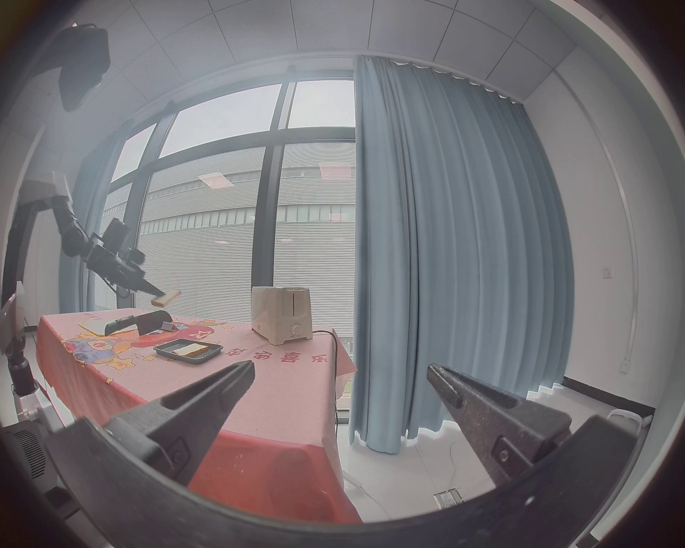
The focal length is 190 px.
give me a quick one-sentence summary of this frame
A fisheye wrist view shows open gripper jaws in front of a table with a patterned cloth, a toaster and a dark tray, with another robot arm on the left and a large window and blue curtains behind.
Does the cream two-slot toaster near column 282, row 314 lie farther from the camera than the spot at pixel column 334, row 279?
no
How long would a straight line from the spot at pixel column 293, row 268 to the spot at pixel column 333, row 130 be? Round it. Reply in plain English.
roughly 62 cm
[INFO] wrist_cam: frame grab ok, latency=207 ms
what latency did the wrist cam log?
The wrist cam logged a latency of 207 ms.
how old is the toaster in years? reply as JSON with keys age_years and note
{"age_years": null, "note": "can't tell the toaster's age from a photo"}
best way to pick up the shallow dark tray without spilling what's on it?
Grip the rim and keep it level.
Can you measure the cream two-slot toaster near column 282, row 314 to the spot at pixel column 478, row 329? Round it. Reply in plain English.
Somewhere around 54 cm.
